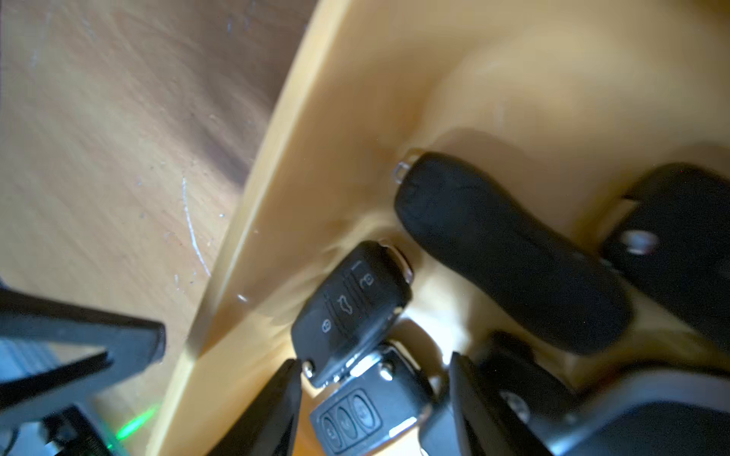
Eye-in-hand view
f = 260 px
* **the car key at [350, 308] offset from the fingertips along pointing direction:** 1.4 centimetres
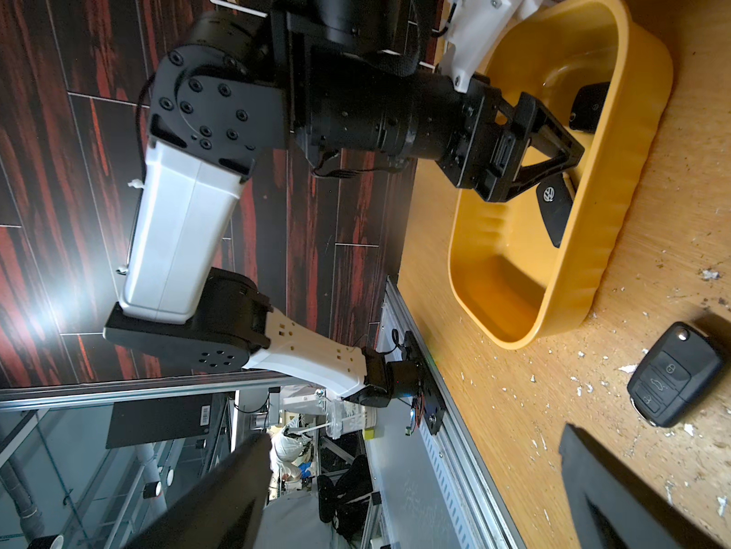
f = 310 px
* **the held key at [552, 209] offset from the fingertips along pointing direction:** 20.6 centimetres
